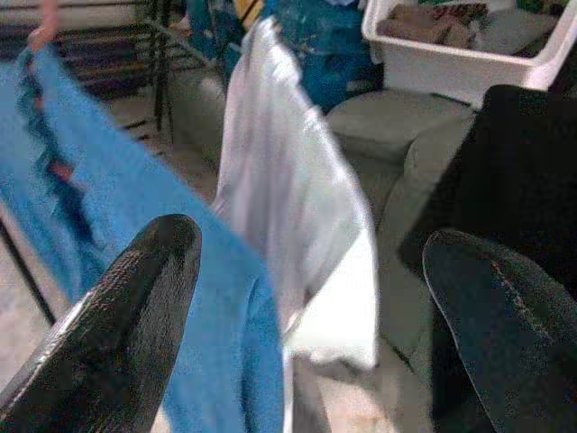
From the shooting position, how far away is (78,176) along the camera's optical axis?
0.974 feet

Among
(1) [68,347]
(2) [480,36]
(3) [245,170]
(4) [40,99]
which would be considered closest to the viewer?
(1) [68,347]

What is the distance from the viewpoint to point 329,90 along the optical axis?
91.5cm

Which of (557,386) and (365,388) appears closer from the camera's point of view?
(557,386)

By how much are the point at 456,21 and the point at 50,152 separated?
82.5 cm

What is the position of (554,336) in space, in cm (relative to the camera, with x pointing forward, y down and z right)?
(6.0, 2.0, 4.3)

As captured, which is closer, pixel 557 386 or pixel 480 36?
pixel 557 386

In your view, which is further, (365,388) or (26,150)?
(365,388)

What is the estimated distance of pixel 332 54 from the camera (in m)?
0.864

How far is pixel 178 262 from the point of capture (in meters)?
0.080

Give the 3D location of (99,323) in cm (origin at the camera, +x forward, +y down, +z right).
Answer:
(5.8, 1.7, -3.1)

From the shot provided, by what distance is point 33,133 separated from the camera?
302 mm

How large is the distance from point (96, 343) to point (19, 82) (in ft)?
1.066

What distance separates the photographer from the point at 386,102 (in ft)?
2.627

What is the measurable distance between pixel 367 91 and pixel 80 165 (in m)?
0.800

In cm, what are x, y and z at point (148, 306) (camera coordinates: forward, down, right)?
(6.5, 1.6, -2.6)

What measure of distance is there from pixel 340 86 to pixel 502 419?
0.925 m

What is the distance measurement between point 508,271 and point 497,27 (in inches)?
35.27

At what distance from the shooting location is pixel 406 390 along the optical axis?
90.9 cm

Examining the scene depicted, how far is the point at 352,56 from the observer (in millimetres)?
888

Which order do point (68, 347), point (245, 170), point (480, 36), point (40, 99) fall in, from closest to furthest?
point (68, 347) → point (40, 99) → point (245, 170) → point (480, 36)

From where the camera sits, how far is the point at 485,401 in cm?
7.7
